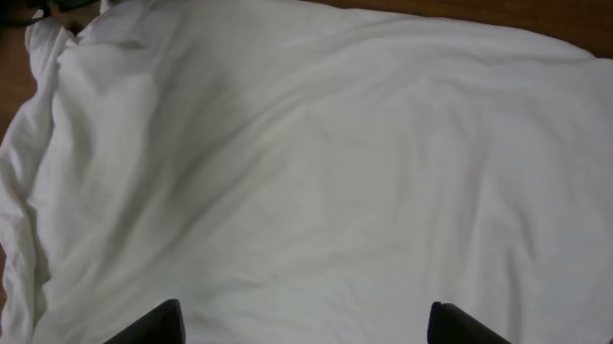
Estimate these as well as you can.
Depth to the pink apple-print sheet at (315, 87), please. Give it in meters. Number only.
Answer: No pink apple-print sheet in this image
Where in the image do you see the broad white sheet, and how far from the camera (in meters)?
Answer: (329, 174), 0.345 metres
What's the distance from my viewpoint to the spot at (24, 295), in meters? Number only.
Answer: 0.424
